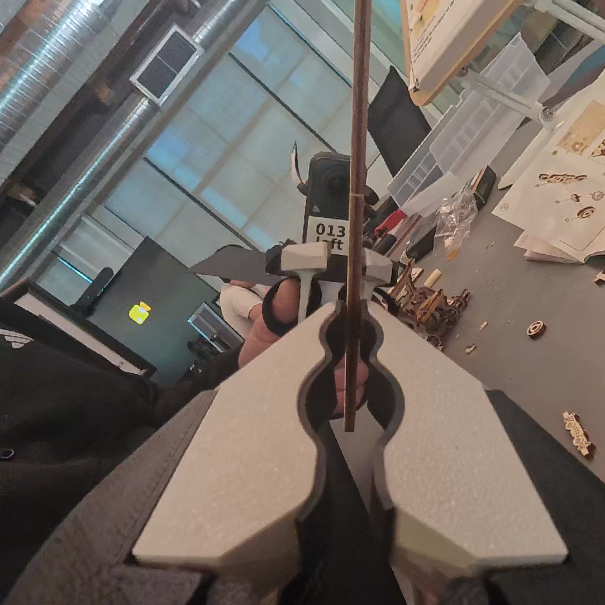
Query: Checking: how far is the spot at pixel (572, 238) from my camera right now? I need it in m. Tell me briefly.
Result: From where the picture was taken, the spot at pixel (572, 238) is about 0.316m away.
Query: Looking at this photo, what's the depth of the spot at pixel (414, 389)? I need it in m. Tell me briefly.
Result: The spot at pixel (414, 389) is at a depth of 0.091m.
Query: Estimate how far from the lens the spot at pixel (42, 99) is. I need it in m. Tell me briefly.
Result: The camera is separated from the spot at pixel (42, 99) by 3.436m.
